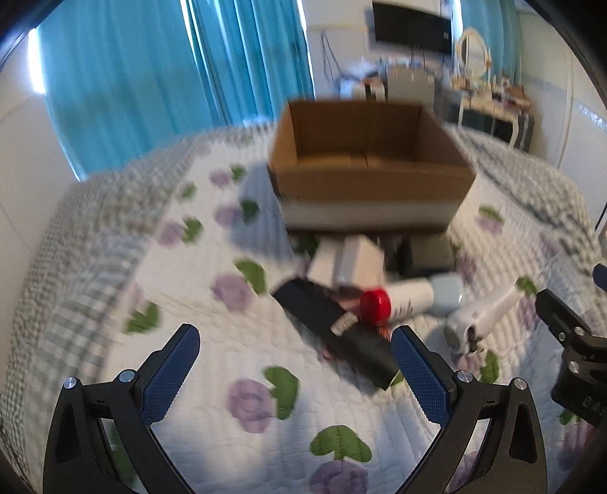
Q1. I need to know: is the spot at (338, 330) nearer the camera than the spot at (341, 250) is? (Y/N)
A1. Y

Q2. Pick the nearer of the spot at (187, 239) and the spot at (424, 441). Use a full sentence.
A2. Weighing the spot at (187, 239) against the spot at (424, 441) for camera distance, the nearer is the spot at (424, 441).

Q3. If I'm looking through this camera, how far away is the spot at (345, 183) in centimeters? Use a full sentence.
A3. The depth of the spot at (345, 183) is 20.4 centimeters.

